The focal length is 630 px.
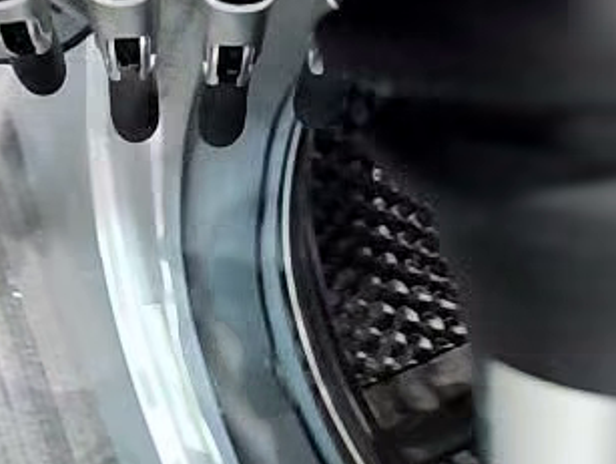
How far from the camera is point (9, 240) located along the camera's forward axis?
0.540m

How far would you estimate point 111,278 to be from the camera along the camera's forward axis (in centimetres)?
39.2

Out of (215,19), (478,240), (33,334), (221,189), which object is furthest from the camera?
(33,334)

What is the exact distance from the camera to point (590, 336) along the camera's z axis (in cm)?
6.6

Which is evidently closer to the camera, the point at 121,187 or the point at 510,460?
the point at 510,460

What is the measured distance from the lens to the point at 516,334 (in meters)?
0.070

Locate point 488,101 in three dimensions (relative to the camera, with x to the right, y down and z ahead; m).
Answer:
(0.015, -0.012, 0.059)

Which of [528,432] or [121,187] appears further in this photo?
[121,187]

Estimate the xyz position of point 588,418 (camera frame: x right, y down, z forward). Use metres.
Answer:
(0.028, 0.019, 0.071)

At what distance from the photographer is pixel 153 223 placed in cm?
33.1

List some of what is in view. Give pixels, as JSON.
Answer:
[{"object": "dark drum", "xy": [404, 316]}]

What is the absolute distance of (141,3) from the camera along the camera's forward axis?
130 mm

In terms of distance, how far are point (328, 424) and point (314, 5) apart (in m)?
0.224

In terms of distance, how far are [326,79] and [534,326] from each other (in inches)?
3.51

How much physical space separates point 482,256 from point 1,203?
560mm

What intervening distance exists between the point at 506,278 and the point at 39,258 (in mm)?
556

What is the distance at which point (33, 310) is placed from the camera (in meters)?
0.544

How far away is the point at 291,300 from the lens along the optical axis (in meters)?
0.348
